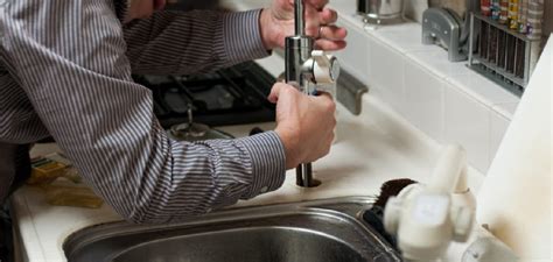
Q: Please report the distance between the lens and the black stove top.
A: 2.80 metres
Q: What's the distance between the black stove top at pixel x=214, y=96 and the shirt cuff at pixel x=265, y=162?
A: 0.63 metres
